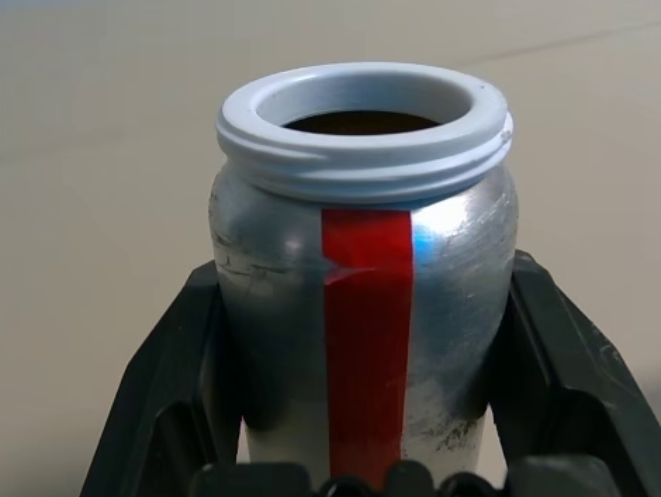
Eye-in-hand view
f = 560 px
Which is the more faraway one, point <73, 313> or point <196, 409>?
Of point <73, 313> and point <196, 409>, the one farther from the camera is point <73, 313>.
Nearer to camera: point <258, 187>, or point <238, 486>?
Of point <258, 187> and point <238, 486>, nearest the camera position is point <238, 486>.
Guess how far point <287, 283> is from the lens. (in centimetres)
The distance from the camera to point <287, 283> is 8.3 cm.
